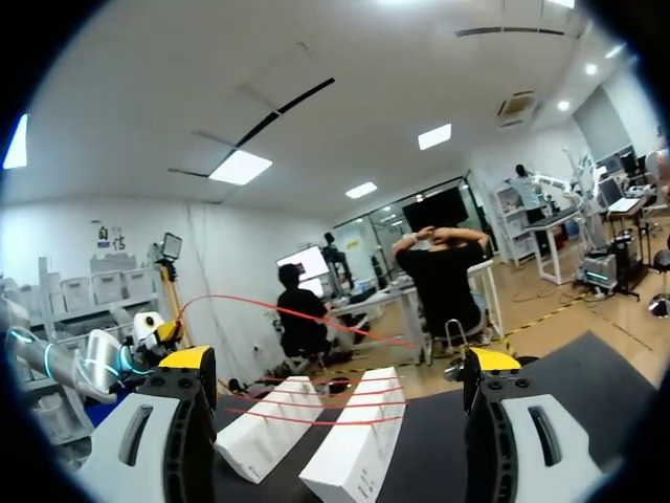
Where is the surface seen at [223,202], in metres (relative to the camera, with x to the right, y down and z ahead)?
(-1.847, -0.841, 3.070)

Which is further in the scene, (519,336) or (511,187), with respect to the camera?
(511,187)

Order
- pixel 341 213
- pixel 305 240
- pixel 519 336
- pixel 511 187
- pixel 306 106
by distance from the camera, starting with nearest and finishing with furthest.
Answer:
1. pixel 519 336
2. pixel 306 106
3. pixel 511 187
4. pixel 305 240
5. pixel 341 213

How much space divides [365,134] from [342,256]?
1.922 meters

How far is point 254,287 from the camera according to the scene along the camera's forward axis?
10.458 ft

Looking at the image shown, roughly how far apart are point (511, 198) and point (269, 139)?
4.370m

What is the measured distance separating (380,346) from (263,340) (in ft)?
5.446

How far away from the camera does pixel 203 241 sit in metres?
2.585

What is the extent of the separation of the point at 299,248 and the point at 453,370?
3.911m

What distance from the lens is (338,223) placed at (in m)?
5.887

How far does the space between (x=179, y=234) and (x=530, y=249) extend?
5.839 m

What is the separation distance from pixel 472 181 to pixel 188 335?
21.007 ft

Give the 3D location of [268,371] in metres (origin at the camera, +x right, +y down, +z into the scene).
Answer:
(-0.924, 1.478, 2.452)

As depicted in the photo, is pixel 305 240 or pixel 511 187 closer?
pixel 511 187

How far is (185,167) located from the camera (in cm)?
184.0

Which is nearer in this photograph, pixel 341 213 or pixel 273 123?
pixel 273 123

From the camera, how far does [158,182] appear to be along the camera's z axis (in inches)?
70.67

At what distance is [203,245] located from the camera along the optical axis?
2.565m

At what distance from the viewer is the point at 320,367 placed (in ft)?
8.309

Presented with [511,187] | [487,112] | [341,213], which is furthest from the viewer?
[341,213]

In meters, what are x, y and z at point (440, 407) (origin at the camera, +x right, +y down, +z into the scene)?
(0.198, 0.299, 0.329)

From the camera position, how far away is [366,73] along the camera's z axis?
1.480 metres

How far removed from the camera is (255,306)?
306.4cm
